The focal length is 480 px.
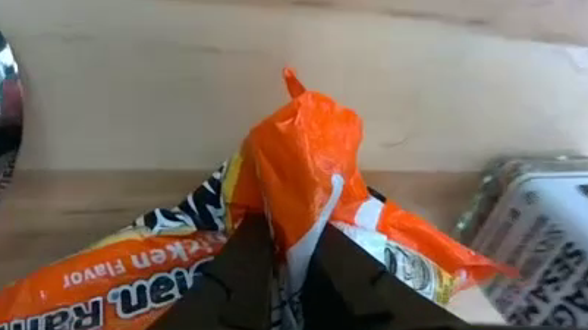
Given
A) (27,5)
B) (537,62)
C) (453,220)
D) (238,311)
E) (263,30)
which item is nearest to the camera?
(238,311)

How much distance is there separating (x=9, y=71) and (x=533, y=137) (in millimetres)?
161

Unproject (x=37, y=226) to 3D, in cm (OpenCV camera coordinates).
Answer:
(-7.1, 1.7, 12.3)

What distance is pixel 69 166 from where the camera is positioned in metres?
0.12

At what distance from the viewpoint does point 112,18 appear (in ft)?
0.31

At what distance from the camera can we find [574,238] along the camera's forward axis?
137mm

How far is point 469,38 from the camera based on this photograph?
0.439 ft

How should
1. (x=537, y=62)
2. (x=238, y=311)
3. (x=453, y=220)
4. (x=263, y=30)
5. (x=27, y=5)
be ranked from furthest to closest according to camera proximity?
(x=453, y=220), (x=537, y=62), (x=263, y=30), (x=27, y=5), (x=238, y=311)

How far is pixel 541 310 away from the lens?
0.467 ft

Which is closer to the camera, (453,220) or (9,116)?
(9,116)

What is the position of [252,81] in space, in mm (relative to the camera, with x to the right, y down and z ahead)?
(-11, -21, 118)

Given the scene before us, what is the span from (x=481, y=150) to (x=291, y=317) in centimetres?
10.4

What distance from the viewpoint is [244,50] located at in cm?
11.2

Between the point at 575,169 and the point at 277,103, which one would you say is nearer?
the point at 277,103

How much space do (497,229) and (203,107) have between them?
10.3cm

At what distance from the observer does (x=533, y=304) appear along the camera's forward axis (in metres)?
0.14

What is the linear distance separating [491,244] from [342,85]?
76mm

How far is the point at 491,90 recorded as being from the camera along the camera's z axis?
15.0 centimetres

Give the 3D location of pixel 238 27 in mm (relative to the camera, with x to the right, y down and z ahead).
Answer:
(-13, -32, 108)

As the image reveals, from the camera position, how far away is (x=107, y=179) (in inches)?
4.80

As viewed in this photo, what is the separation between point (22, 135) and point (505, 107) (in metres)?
0.14

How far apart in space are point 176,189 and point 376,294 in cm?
7.6

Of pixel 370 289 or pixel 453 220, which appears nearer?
pixel 370 289
